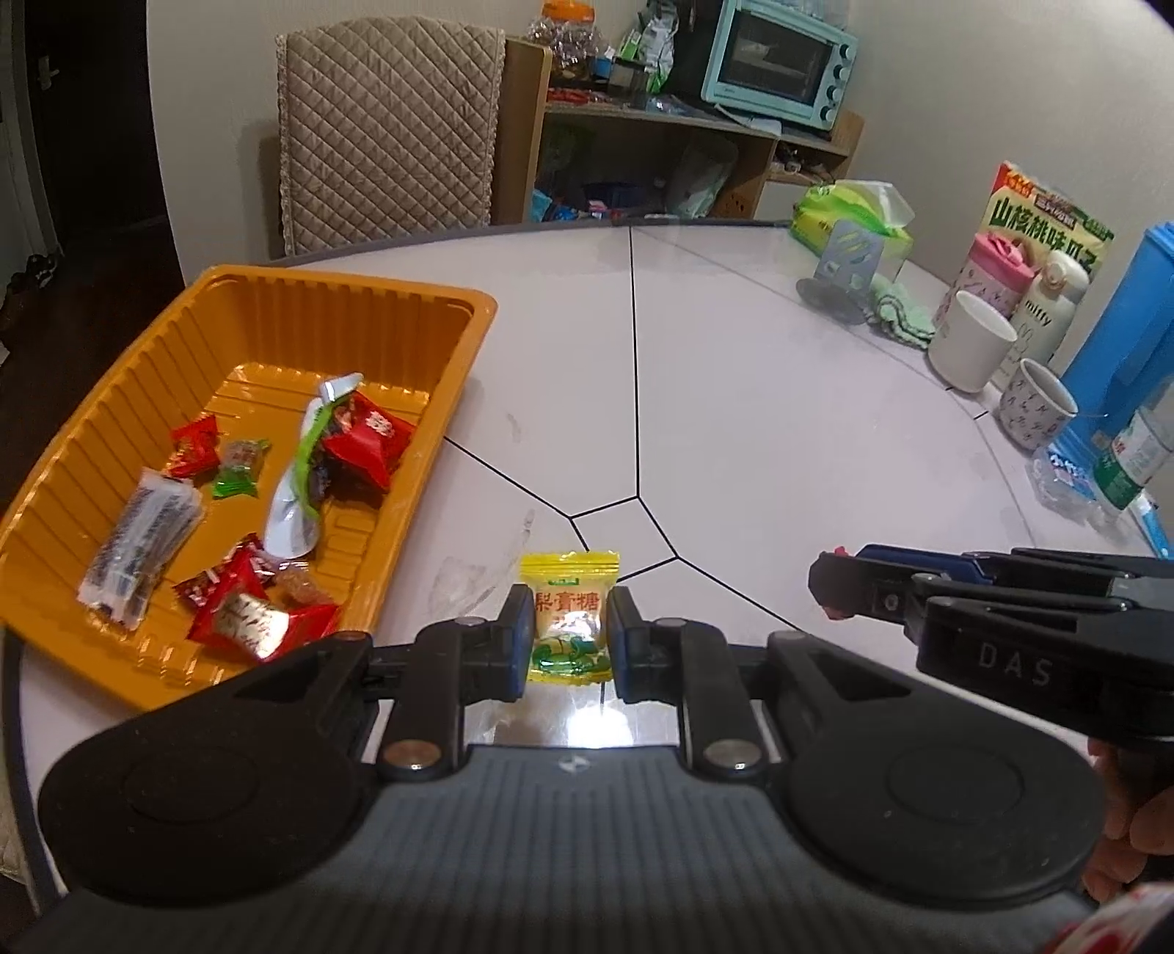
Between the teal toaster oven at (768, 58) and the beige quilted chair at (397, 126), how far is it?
Looks like 87.4 cm.

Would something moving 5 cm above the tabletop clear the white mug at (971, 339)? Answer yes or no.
no

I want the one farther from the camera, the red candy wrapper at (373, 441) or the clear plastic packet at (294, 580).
The red candy wrapper sits farther back.

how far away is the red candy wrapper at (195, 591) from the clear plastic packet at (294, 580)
Approximately 5.9 cm.

